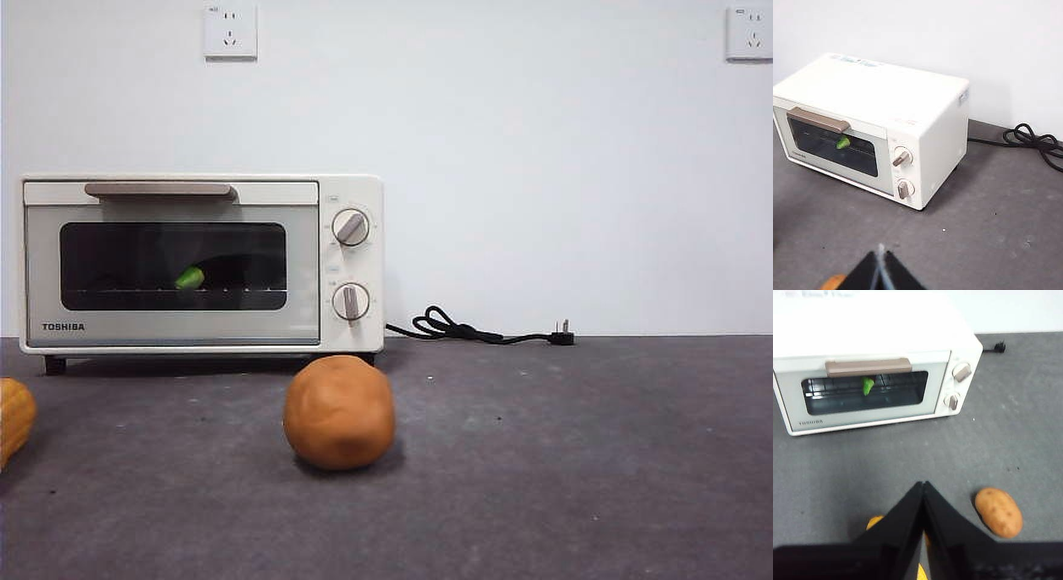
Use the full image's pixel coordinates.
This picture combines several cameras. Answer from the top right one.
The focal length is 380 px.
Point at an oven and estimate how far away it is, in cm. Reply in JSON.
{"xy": [883, 86], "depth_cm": 73.9}
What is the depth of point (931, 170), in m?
0.71
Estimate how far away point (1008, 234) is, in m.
0.70
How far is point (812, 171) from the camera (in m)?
0.88
